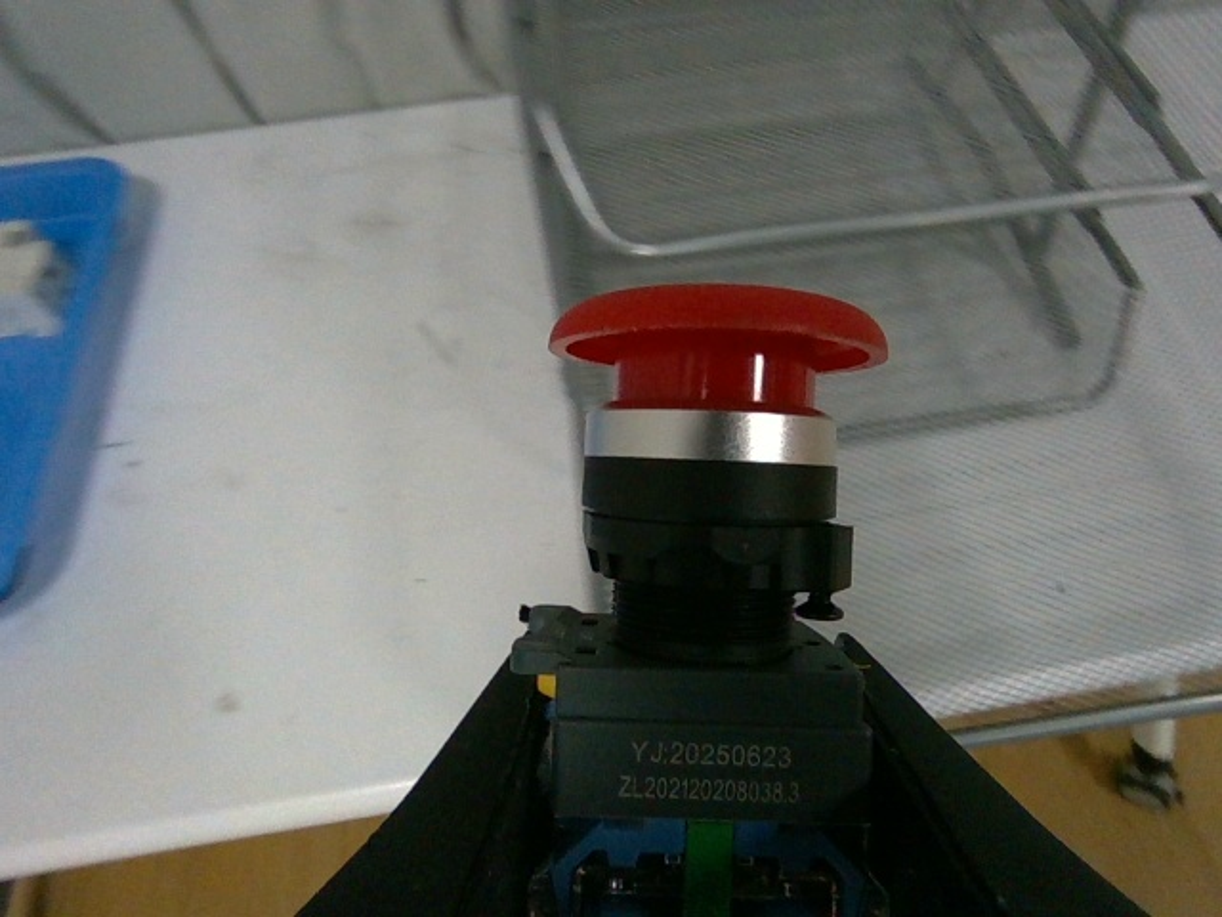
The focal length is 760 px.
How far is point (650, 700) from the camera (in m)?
0.074
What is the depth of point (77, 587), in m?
0.368
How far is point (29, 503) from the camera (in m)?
0.362
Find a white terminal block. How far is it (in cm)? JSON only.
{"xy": [31, 268], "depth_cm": 42.7}
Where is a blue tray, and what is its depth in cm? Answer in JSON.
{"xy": [90, 199], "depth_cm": 48.3}
